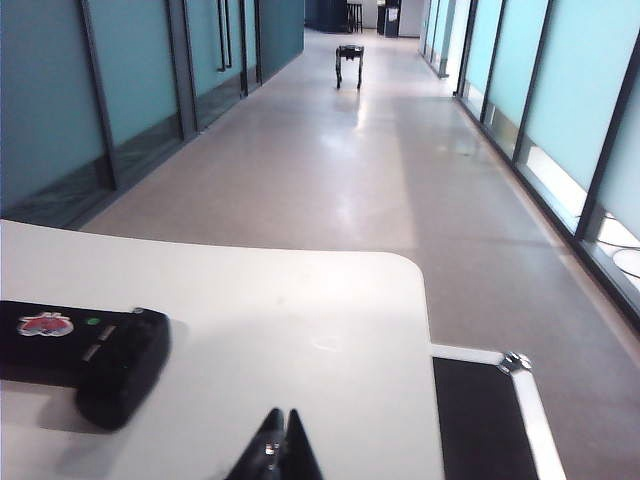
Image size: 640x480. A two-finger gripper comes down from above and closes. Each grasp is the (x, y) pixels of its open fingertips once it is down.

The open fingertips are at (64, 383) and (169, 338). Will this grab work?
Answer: No

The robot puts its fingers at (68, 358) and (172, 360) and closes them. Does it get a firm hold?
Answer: Yes

